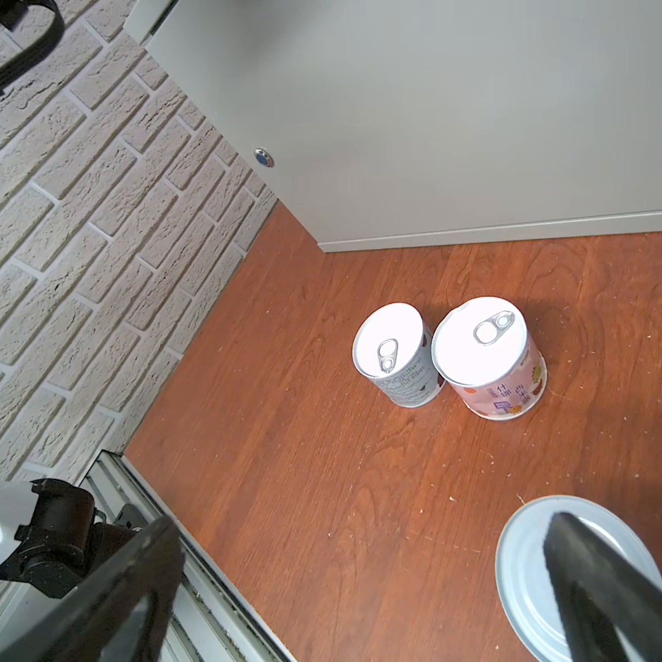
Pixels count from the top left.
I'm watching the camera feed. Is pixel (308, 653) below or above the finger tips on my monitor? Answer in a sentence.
In the image, pixel (308, 653) is below the finger tips.
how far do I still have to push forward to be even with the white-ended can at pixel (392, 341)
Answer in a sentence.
The remaining forward travel before the fingers are even with the white-ended can at pixel (392, 341) is 9.3in.
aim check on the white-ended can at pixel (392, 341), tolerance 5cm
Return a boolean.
false
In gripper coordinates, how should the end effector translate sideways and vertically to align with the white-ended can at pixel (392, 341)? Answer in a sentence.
The sideways and vertical offset from the gripper's axis to the white-ended can at pixel (392, 341) is 1.3in right and 3.2in down.
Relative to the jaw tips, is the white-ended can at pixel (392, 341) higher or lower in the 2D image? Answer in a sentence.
In the 2D image, the white-ended can at pixel (392, 341) appears higher than the jaw tips.
